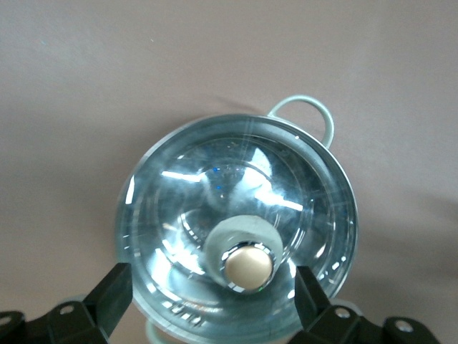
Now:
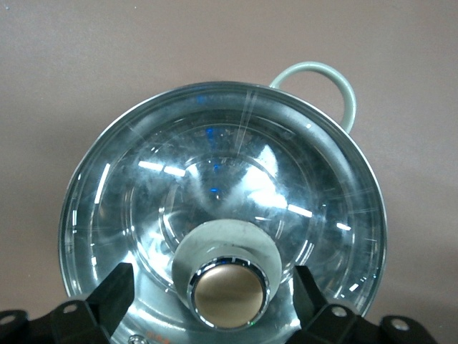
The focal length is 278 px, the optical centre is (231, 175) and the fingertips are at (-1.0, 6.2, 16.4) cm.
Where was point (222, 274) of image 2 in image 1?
[243, 254]
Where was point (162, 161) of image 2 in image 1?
[181, 171]
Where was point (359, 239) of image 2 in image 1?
[338, 226]
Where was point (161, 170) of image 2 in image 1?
[181, 178]
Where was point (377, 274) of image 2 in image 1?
[351, 254]
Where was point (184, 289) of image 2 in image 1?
[216, 266]
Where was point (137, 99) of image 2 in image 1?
[154, 116]
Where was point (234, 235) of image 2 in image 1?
[248, 226]
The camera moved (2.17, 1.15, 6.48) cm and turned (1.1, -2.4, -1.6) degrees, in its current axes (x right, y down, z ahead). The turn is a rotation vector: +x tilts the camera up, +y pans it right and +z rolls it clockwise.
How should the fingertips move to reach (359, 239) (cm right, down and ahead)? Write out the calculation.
In image 1: (338, 226)
Lens distortion: small
With the camera's turn undone = (338, 226) rotated by (-1.1, 2.4, 1.6) degrees = (350, 236)
Shift in x = 350 - 359 = -9 px, too small to triangulate
Depth ≈ 21.5 cm
Right of the camera = (x - centre x) · depth / focal length = (359 - 231) · 21.5 / 278 = 9.9 cm
Down from the camera = (y - centre y) · depth / focal length = (239 - 175) · 21.5 / 278 = 4.9 cm
From the fingertips = (right, down, depth) - fingertips = (9.9, 4.9, 21.5) - (-1.0, 6.2, 16.4) = (10.9, -1.3, 5.1) cm
Between the fingers? no
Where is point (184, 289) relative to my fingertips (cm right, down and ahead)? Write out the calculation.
In image 1: (216, 266)
Lens distortion: small
With the camera's turn undone = (216, 266) rotated by (-1.1, 2.4, 1.6) degrees = (225, 272)
Shift in x = 225 - 184 = 41 px
Pixels from centre = 225 - 231 = -6 px
Depth = (focal length · move right - pixels from centre · move ahead) / shift = (278 · 2.17 - (-6) · 6.48) / 41 = (603.26 - (-38.88)) / 41 = 642.14 / 41 = 15.7 cm
Right of the camera = (x - centre x) · depth / focal length = (184 - 231) · 15.7 / 278 = -2.7 cm
Down from the camera = (y - centre y) · depth / focal length = (289 - 175) · 15.7 / 278 = 6.4 cm
From the fingertips = (right, down, depth) - fingertips = (-2.7, 6.4, 15.7) - (-1.0, 6.2, 16.4) = (-1.7, 0.2, -0.7) cm
Between the fingers? yes
